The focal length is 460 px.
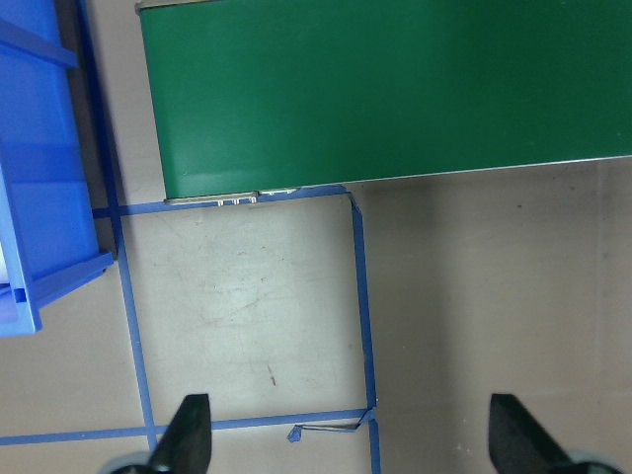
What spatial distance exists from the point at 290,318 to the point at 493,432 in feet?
1.099

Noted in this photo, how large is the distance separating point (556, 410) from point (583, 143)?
0.285 m

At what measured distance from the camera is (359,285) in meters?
0.462

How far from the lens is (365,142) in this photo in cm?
37.1

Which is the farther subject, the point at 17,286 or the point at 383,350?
the point at 383,350

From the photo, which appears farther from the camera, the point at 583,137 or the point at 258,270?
the point at 258,270

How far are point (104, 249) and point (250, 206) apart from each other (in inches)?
6.01

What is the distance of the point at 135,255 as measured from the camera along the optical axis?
45.8cm

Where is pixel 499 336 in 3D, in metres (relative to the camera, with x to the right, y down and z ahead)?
(0.185, 0.100, 0.470)

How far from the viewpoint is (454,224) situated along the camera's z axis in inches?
17.78

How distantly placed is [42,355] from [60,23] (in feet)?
1.083

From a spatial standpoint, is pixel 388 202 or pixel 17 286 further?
pixel 388 202

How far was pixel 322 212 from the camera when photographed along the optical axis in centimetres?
45.0

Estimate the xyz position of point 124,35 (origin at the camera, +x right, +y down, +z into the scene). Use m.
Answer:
(-0.180, -0.189, 0.424)

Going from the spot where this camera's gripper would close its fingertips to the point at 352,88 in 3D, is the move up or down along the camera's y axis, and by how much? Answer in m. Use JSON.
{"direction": "up", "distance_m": 0.178}

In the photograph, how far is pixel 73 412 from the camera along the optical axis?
19.15 inches

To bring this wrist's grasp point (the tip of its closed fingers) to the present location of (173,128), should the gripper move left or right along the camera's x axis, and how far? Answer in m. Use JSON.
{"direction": "left", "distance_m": 0.130}

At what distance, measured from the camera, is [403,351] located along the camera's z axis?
1.552 ft

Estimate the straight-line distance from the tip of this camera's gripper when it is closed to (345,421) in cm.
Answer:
35.3

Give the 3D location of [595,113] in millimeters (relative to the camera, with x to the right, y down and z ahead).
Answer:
(222, -101, 366)

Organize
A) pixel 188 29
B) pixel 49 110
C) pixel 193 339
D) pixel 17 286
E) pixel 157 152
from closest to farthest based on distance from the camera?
pixel 17 286 → pixel 188 29 → pixel 49 110 → pixel 157 152 → pixel 193 339

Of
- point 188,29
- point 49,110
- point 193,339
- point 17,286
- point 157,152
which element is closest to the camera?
point 17,286

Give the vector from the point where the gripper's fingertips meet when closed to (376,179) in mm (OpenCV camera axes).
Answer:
(35, -106, 215)

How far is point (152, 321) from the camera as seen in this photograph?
0.469 m

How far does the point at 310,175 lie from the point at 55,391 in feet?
1.186

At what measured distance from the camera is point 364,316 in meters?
0.467

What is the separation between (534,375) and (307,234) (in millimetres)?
279
